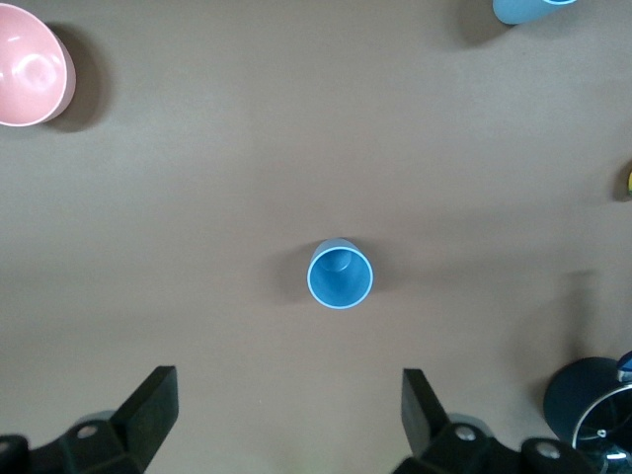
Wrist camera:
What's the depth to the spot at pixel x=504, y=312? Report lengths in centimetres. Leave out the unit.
58.3
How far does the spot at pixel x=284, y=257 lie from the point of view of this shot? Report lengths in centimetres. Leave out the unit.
55.8
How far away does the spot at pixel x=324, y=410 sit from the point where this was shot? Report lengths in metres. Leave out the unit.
0.617
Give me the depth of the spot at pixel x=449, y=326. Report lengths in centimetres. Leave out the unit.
58.7
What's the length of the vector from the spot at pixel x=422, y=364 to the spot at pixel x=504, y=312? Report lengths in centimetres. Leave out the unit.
15.0
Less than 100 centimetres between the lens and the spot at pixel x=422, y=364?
yes
